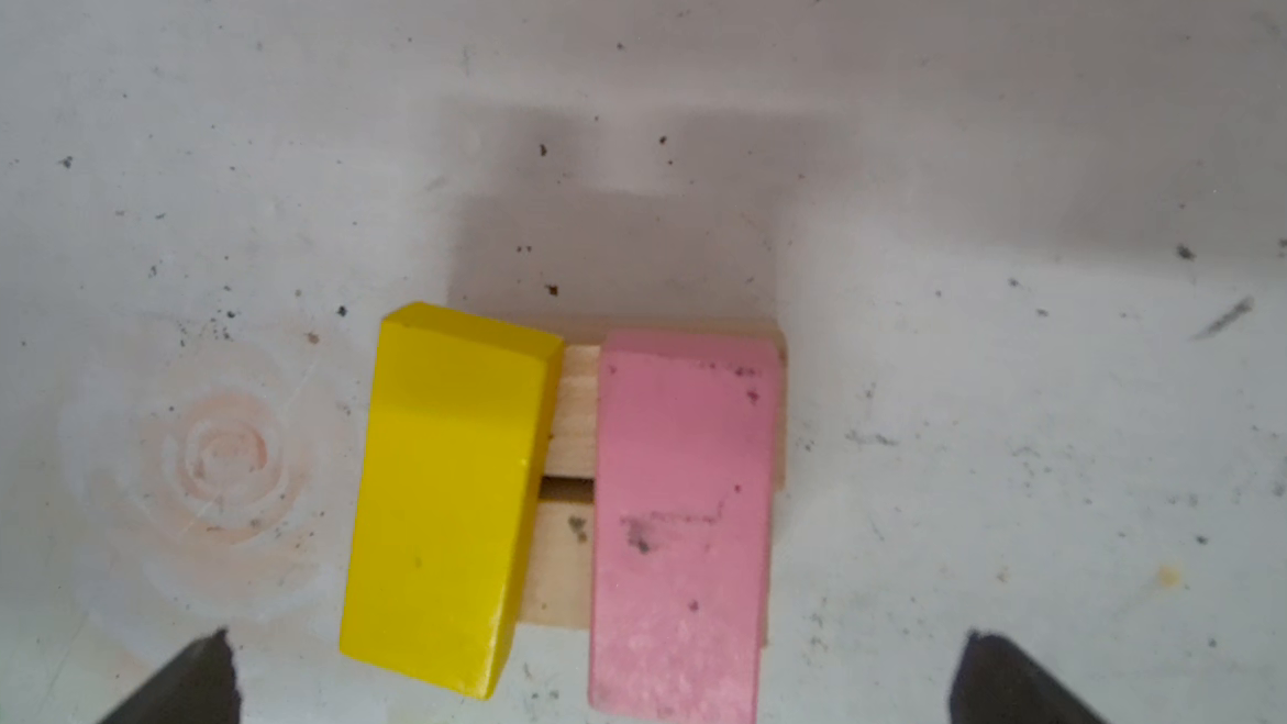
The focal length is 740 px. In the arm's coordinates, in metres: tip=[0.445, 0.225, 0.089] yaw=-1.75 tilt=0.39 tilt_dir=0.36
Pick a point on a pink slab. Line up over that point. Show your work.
Pink slab: pixel (686, 414)
Spot straight below the gripper: (628, 550)
Offset right in the picture ≈ 0.009 m
Offset up in the picture ≈ 0.023 m
Picture right, in the arm's axes = (cos(yaw), sin(yaw)) = (cos(-1.75), sin(-1.75)) = (-0.178, -0.984)
Picture up, in the arm's axes = (-sin(yaw), cos(yaw)) = (0.984, -0.178)
Move = offset right × picture right + offset up × picture up = 0.009 × (-0.178, -0.984) + 0.023 × (0.984, -0.178) = (0.021, -0.013) m
New position = tip + move = (0.445, 0.225) + (0.021, -0.013) = (0.466, 0.212) m
Length of the move = √(0.021² + (-0.013)²) = 0.025 m
Lined up to begin with (within 0.02 m)? 0.025 ≥ 0.02, so no
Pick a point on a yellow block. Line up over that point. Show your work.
Yellow block: pixel (466, 372)
Spot straight below the gripper: (628, 550)
Offset right in the picture ≈ -0.028 m
Offset up in the picture ≈ 0.027 m
Picture right, in the arm's axes = (cos(yaw), sin(yaw)) = (cos(-1.75), sin(-1.75)) = (-0.178, -0.984)
Picture up, in the arm's axes = (-sin(yaw), cos(yaw)) = (0.984, -0.178)
Move = offset right × picture right + offset up × picture up = -0.028 × (-0.178, -0.984) + 0.027 × (0.984, -0.178) = (0.032, 0.023) m
New position = tip + move = (0.445, 0.225) + (0.032, 0.023) = (0.477, 0.248) m
Length of the move = √(0.032² + 0.023²) = 0.039 m
Lined up to begin with (within 0.02 m)? 0.039 ≥ 0.02, so no
